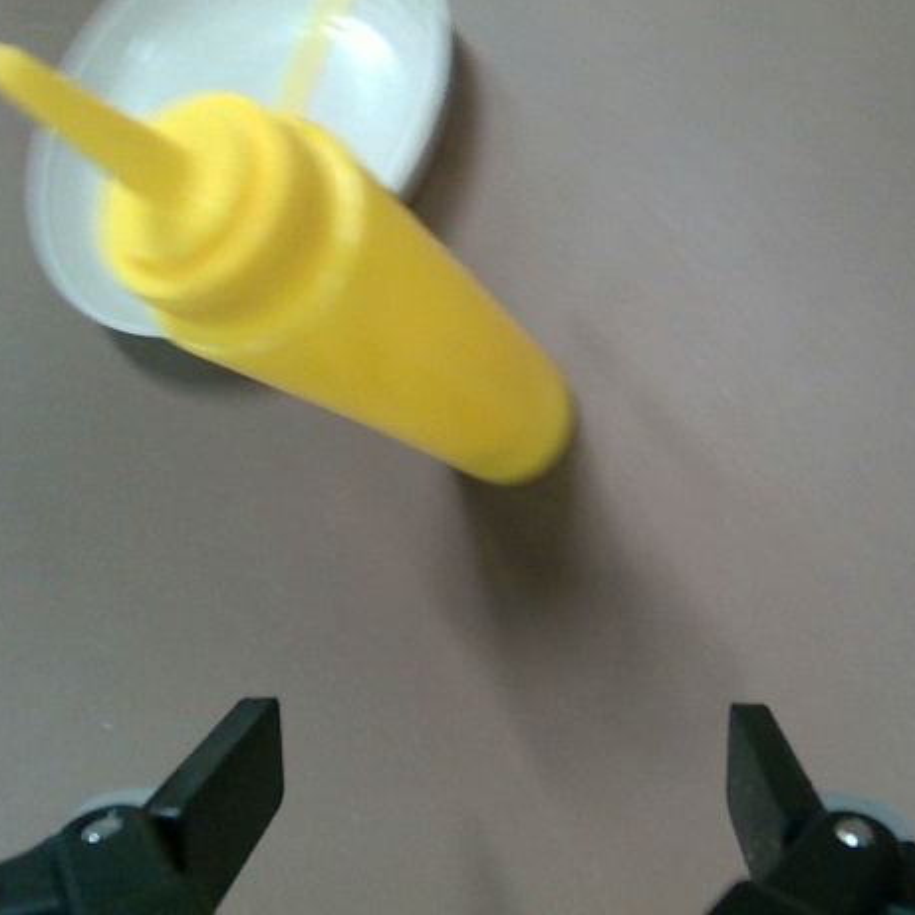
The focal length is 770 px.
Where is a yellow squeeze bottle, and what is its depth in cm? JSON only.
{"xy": [272, 259], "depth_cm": 12.5}
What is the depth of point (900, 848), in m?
0.101
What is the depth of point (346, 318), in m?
0.144
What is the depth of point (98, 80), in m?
0.349
